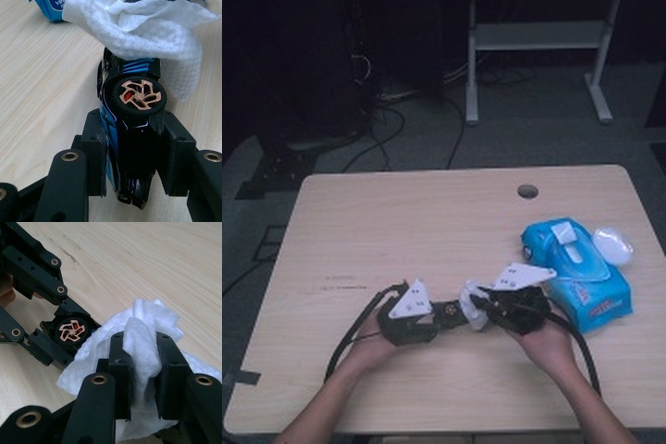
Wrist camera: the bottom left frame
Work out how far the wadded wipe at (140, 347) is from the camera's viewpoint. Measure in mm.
That's 81 millimetres.
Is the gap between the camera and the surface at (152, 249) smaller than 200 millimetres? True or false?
False
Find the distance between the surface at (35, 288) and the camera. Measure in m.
Close to 0.151 metres.
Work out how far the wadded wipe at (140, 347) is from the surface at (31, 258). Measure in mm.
It comes to 118 millimetres.
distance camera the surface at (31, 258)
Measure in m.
Looks like 0.152 metres.
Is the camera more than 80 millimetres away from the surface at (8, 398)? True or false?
True
